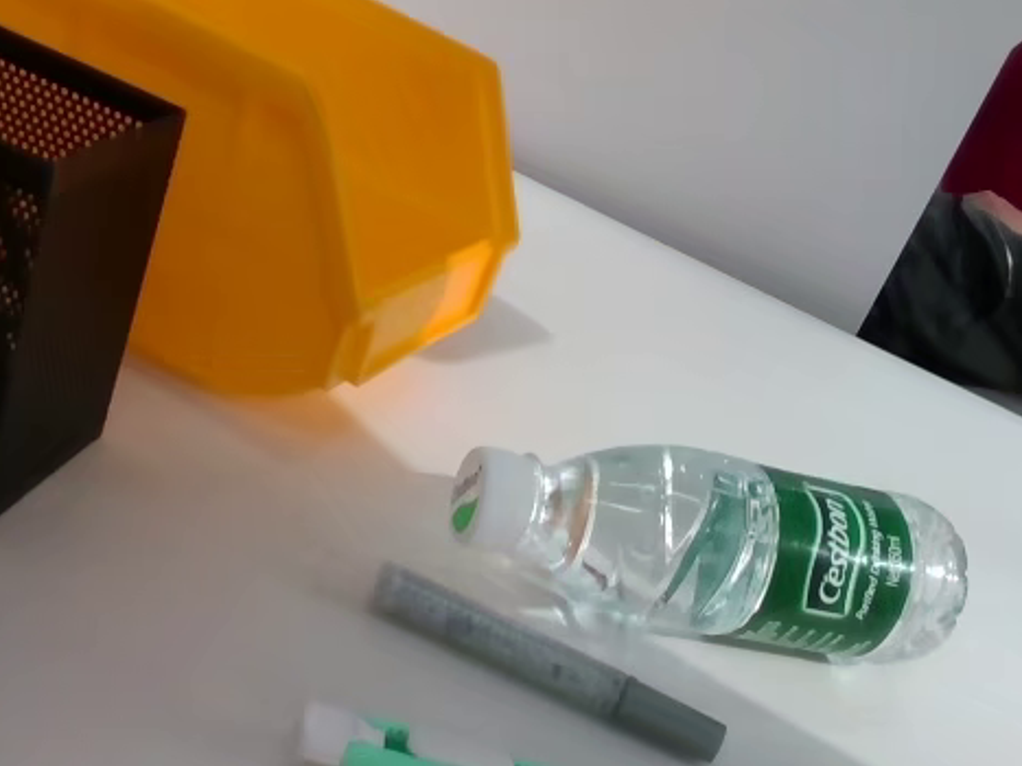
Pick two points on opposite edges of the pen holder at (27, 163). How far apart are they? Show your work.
True size ≈ 12.1 cm
Edge pixels: (33, 44), (33, 484)
Size in pixels = 484 - 44 = 440 px
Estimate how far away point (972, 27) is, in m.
0.768
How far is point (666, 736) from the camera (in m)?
0.387
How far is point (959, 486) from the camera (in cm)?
66.2
